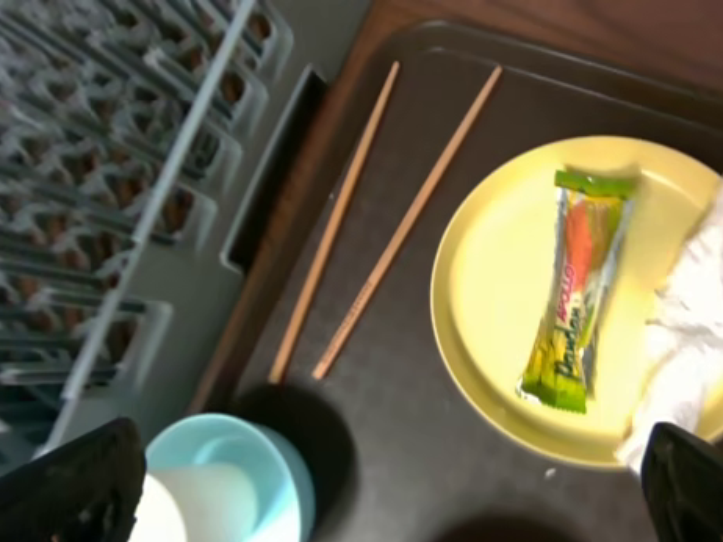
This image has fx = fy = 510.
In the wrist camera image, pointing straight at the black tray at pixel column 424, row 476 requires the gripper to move down.
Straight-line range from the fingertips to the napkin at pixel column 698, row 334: 235 millimetres.
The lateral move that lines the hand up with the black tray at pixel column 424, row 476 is 23 millimetres to the right.
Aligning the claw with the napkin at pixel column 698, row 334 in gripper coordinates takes 162 millimetres to the right and 64 millimetres down.
